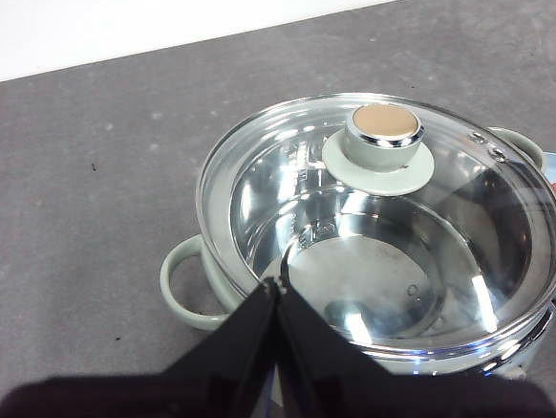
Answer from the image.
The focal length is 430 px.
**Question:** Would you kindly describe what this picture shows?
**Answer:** A dark gripper is in front of a shiny metal pot with pale green handles and a clear lid, resting on a grey surface.

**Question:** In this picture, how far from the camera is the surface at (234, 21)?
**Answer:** The depth is 76.3 centimeters.

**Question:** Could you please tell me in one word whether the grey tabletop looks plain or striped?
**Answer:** Plain

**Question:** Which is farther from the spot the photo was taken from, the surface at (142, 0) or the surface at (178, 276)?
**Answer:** The surface at (142, 0) is the more distant one.

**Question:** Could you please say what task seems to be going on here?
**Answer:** The gripper seems to be reaching toward a covered pot, perhaps to handle the pot or its lid.

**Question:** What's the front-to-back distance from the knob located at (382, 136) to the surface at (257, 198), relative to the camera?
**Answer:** 8.8 centimeters more distance.

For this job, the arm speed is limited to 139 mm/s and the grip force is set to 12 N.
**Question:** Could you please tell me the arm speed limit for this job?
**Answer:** The arm speed limit is 139 mm/s.

